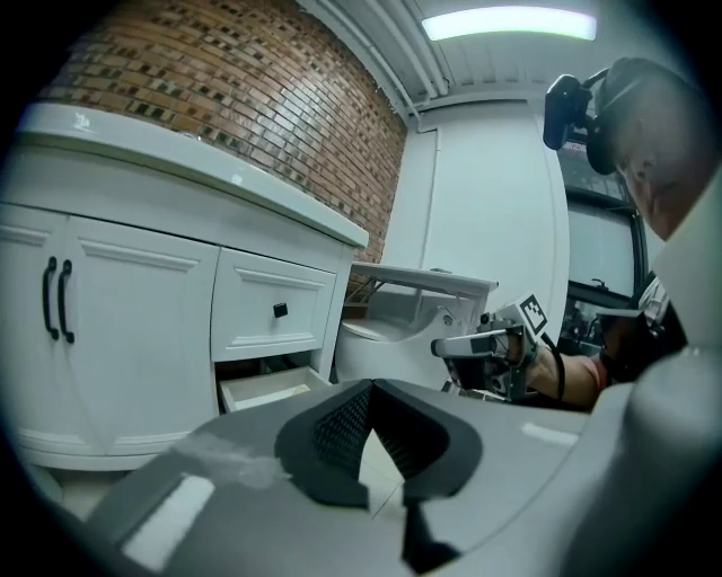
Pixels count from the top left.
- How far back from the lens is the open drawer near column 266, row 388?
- 37.8 cm
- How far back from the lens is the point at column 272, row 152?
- 61.3 cm
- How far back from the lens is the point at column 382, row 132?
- 114.8 cm
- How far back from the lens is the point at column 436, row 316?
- 71.9 cm
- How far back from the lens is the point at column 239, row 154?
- 51.1 cm
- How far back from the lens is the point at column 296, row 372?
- 44.9 cm
